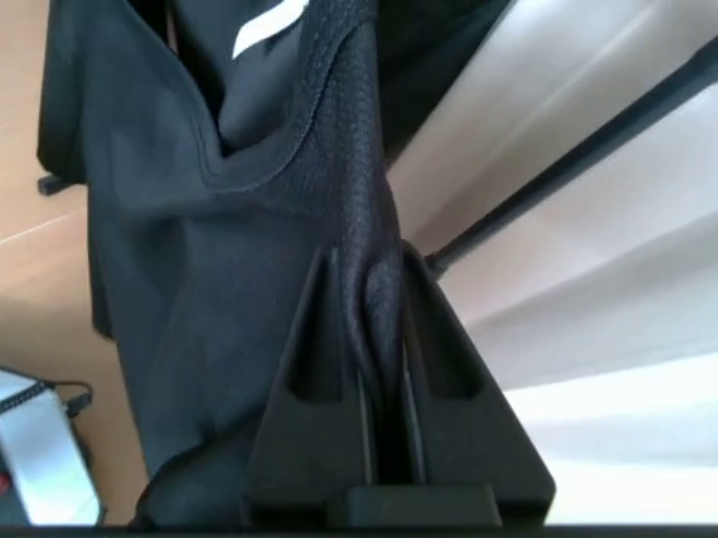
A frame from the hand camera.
1. Give the depth of the point at [515, 138] relative to the camera.
~0.654 metres
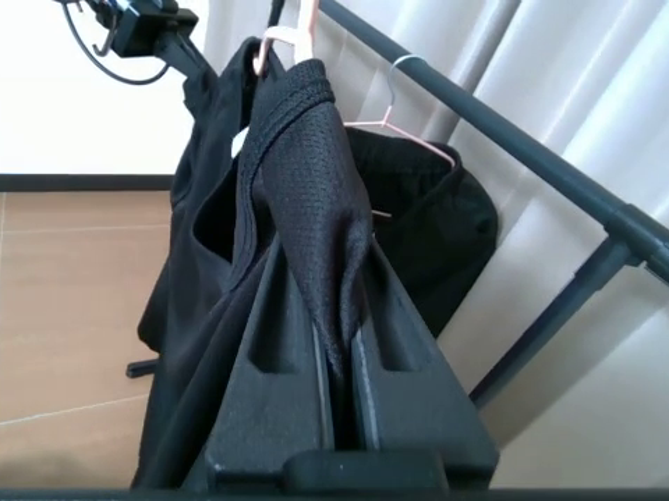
2. Give the depth of the point at [60, 60] relative to the camera.
~1.485 metres
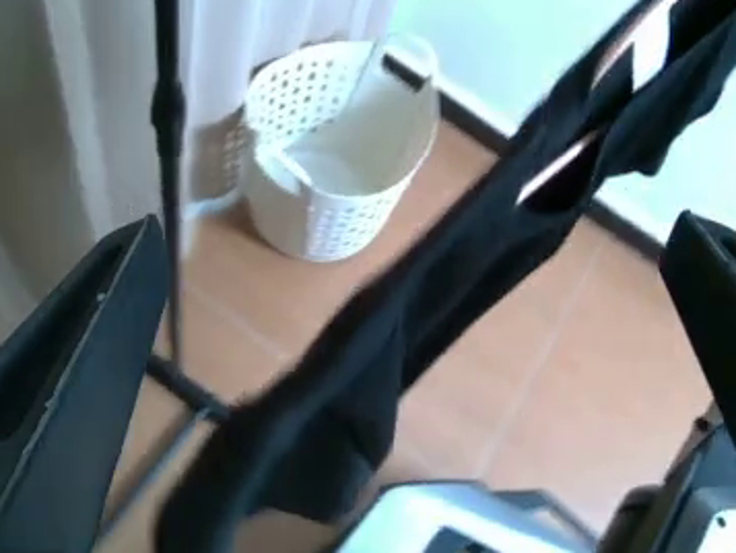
3. Give the depth of the point at [497, 327] relative to the camera.
~1.591 metres
